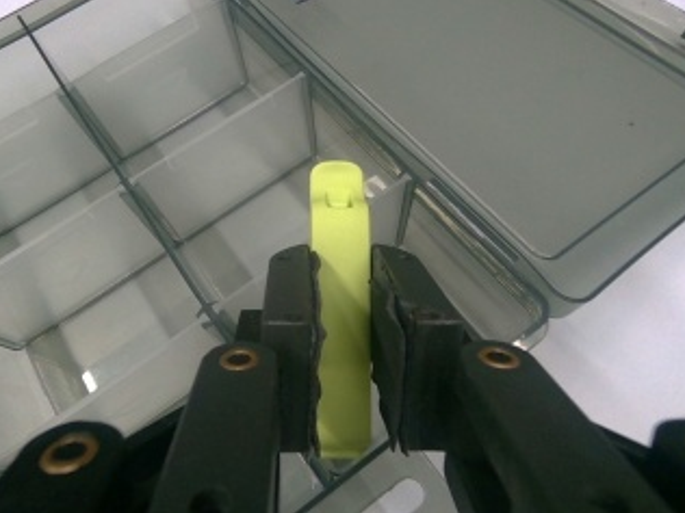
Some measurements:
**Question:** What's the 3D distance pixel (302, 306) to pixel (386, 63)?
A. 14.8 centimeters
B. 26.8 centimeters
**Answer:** A

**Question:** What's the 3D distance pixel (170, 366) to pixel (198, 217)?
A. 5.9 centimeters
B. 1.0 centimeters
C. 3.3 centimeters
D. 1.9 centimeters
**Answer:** A

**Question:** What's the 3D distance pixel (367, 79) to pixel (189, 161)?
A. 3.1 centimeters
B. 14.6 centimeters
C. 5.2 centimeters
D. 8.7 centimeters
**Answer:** D

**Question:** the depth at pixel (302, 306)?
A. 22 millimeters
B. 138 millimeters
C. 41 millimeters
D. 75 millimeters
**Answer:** D

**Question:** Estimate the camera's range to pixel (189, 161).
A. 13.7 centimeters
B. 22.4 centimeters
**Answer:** A

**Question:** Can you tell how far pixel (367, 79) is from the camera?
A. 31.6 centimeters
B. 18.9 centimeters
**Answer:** B

